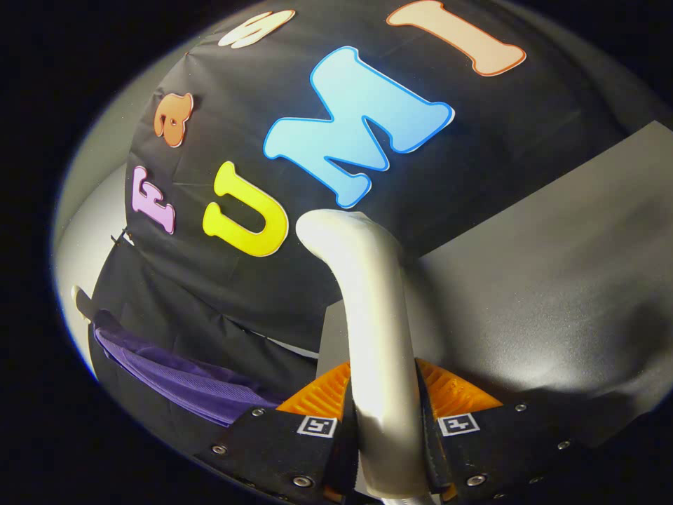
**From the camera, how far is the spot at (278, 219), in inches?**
24.8 inches

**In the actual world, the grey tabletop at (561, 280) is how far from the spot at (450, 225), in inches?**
17.5 inches

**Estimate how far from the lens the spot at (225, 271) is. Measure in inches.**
33.3 inches

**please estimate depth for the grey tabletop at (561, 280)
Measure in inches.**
3.3 inches

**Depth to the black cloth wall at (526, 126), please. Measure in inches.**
10.7 inches

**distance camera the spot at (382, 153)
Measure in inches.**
16.9 inches

